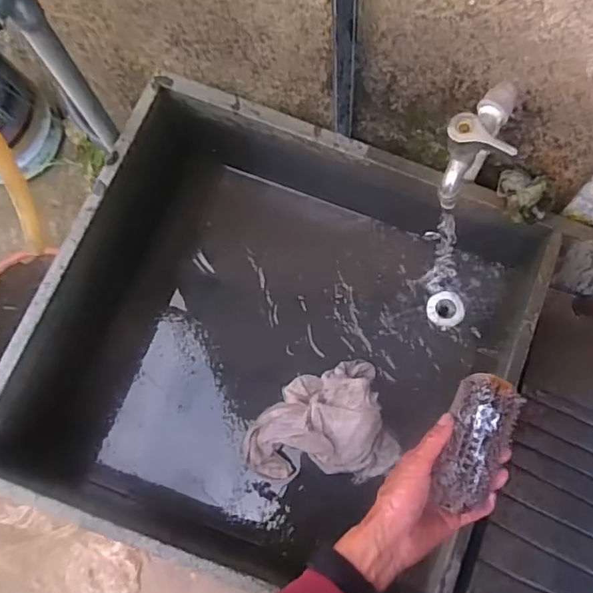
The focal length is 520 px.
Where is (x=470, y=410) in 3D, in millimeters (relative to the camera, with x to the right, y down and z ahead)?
(159, 105, 439)

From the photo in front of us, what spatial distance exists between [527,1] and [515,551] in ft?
1.844

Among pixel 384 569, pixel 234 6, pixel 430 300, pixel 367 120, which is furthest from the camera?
pixel 430 300

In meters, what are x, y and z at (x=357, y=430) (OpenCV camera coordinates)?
(0.090, 0.190, 0.692)

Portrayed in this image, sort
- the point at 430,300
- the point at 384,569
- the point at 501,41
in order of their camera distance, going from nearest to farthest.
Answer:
the point at 384,569, the point at 501,41, the point at 430,300

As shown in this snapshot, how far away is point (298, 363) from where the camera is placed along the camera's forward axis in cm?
79.1

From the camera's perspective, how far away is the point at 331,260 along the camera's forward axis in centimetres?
81.8

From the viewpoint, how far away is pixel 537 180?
0.619 metres

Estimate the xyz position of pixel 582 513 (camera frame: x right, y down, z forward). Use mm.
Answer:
(355, 269, 569)

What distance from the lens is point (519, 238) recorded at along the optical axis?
760 millimetres

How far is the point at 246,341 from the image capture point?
2.708 ft

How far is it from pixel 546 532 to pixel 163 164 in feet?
2.461

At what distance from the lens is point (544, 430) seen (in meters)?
0.638

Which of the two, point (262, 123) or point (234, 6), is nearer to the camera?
point (234, 6)

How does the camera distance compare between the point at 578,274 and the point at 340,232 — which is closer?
the point at 578,274

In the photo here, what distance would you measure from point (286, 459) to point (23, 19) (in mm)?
561

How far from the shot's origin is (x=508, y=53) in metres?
0.488

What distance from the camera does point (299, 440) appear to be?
27.15 inches

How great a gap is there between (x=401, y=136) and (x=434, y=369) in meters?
0.332

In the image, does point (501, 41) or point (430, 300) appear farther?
point (430, 300)

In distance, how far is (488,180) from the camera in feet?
2.176

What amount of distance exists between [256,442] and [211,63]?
516mm

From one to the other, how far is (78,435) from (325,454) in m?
0.411
